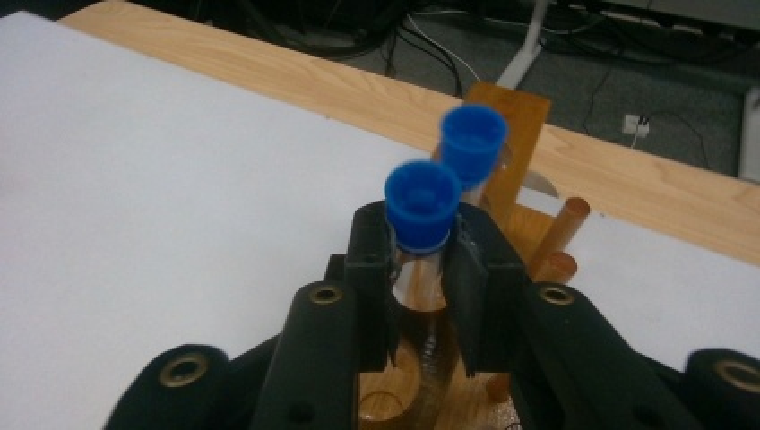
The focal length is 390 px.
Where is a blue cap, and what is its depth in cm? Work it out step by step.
Pixel: (423, 189)
Opposite edges: (386, 207), (456, 207)
Span in the image = 456 − 386 = 70 px
Physical span ≈ 1.4 cm
Distance = focal length × physical span ÷ span in the image = 390 × 1.4 ÷ 70 = 7.8 cm
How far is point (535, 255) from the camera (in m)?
0.176
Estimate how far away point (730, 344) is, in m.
0.185
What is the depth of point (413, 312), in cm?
9.3
